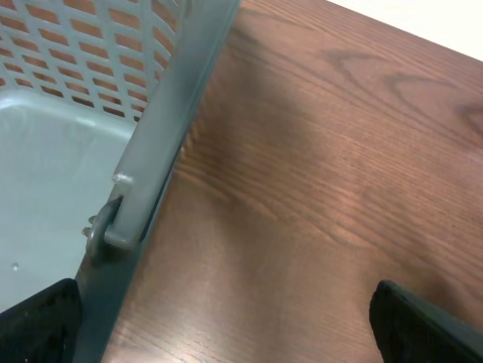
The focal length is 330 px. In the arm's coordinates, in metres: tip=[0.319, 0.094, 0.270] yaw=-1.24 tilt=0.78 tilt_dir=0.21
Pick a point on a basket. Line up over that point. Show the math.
Basket: pixel (53, 85)
Spot straight below the gripper: (193, 291)
Error right in the picture ~ -0.152 m
Error up in the picture ~ 0.200 m
Picture right, in the arm's axes = (cos(yaw), sin(yaw)) = (cos(-1.24), sin(-1.24)) = (0.325, -0.946)
Picture up, in the arm's axes = (-sin(yaw), cos(yaw)) = (0.946, 0.325)
Move = error right * picture right + error up * picture up = -0.152 * (0.325, -0.946) + 0.200 * (0.946, 0.325) = (0.140, 0.209) m
Goal = tip + move = (0.319, 0.094) + (0.140, 0.209) = (0.459, 0.303) m
Length of the move = sqrt(0.140**2 + 0.209**2) = 0.252 m
Lined up to begin with (within 0.02 m)? 0.252 >= 0.02, so no
